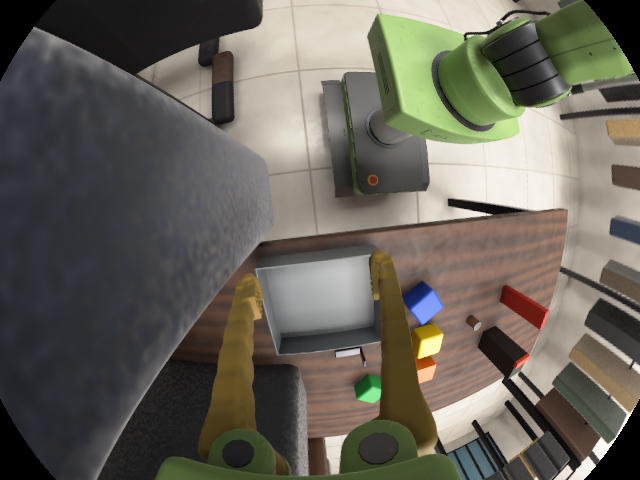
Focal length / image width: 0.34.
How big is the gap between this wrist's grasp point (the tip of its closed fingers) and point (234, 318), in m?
0.076

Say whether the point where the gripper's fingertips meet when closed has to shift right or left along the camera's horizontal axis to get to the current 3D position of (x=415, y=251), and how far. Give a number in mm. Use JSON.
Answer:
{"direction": "right", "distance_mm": 188}

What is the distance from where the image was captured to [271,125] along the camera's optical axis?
101.2 centimetres

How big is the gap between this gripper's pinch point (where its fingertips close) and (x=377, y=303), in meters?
0.247

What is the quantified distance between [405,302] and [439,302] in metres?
0.069

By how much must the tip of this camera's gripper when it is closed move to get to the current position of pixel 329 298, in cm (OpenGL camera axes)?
(2.2, -8.0, -22.2)

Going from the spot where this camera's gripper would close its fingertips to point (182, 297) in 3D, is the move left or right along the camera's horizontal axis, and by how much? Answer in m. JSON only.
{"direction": "left", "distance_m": 0.065}

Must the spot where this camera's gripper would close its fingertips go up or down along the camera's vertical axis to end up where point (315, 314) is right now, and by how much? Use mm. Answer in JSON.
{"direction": "down", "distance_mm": 114}

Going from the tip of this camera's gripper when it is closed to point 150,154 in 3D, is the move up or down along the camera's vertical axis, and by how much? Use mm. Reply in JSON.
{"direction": "up", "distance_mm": 69}

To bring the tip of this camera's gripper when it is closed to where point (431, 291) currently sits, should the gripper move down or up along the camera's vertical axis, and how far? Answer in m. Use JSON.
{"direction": "down", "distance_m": 0.065}

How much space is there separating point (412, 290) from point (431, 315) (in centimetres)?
6.5

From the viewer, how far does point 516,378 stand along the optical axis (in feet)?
6.196

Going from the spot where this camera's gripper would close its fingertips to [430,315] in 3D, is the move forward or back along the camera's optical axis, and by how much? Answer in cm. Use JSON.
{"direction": "forward", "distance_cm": 19.4}

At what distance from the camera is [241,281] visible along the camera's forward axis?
0.157 m

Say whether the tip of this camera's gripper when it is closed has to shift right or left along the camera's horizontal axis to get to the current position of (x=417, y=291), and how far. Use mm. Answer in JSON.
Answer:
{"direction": "right", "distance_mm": 194}

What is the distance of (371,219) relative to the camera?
1161mm

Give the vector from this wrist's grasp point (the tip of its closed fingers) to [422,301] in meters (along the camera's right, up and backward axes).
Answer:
(0.194, -0.084, -0.185)

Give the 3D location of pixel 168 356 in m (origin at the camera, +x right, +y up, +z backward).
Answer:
(-0.074, -0.057, -0.076)

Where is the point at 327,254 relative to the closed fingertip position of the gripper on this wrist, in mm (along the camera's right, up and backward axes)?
(17, 6, -176)

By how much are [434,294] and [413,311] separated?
2.01 inches
